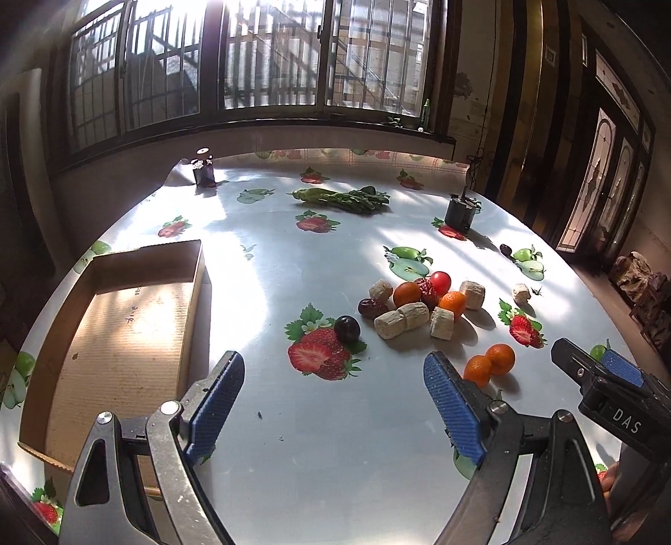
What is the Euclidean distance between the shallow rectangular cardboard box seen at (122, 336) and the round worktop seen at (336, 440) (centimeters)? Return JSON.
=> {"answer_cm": 25.5}
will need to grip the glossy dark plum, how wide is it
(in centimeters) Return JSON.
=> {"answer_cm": 2.5}
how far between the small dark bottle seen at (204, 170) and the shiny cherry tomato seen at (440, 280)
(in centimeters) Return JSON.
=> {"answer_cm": 61.9}
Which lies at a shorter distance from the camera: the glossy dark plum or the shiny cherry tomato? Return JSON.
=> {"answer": "glossy dark plum"}
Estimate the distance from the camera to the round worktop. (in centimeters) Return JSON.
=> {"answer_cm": 17.4}
